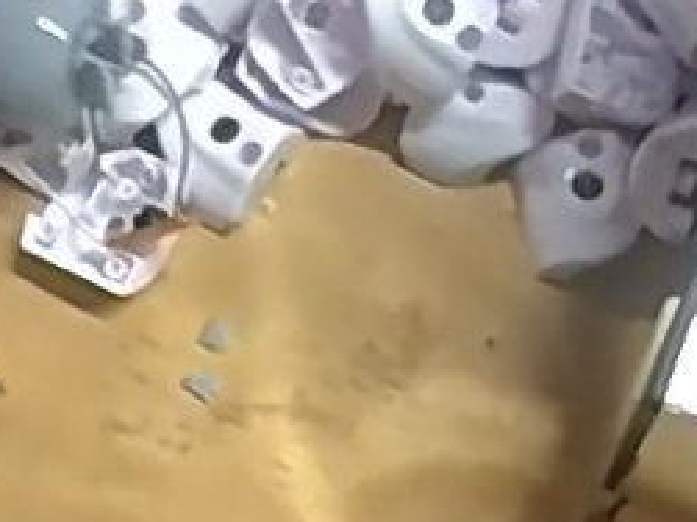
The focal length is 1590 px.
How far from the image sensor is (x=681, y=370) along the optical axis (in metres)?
0.284

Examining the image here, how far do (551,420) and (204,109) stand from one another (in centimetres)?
11.0

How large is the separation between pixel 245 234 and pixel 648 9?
0.359ft

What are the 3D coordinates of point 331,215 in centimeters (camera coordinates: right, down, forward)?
(-0.4, -1.1, 38.6)

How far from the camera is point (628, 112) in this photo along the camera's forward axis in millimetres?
367

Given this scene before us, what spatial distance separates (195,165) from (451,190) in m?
0.062

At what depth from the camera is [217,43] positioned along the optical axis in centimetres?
38.2

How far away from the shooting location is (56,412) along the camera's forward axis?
1.200 feet

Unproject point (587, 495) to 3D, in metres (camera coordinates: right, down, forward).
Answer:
(0.053, 0.052, 0.355)

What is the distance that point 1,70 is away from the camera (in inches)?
13.87

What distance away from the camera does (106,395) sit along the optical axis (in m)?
0.368

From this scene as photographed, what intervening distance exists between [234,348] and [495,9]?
3.90 inches

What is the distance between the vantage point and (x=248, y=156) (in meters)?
0.374

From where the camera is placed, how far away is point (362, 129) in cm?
39.1

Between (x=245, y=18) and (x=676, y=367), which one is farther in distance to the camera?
(x=245, y=18)

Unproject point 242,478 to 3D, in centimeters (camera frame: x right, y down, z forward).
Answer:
(-2.4, 5.0, 36.0)

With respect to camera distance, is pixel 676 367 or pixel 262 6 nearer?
pixel 676 367

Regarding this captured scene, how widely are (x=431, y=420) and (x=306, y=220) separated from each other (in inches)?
2.32

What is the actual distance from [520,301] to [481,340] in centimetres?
1.3

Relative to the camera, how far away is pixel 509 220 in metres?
0.381

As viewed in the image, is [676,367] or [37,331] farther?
[37,331]
